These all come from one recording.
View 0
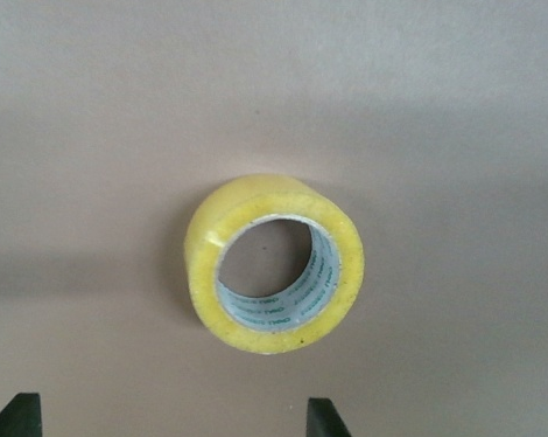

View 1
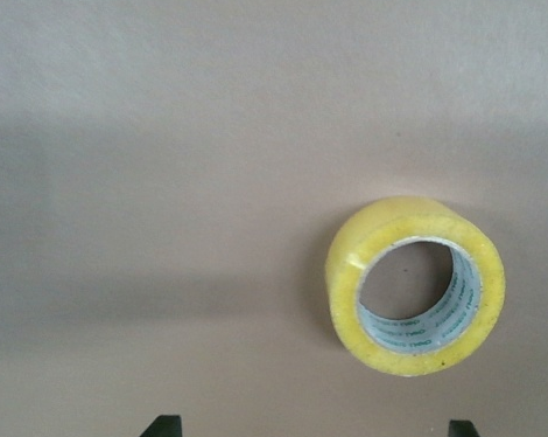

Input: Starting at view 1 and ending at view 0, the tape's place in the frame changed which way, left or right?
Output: Left
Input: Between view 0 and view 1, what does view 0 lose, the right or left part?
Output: Left
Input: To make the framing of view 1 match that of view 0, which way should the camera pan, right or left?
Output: Right
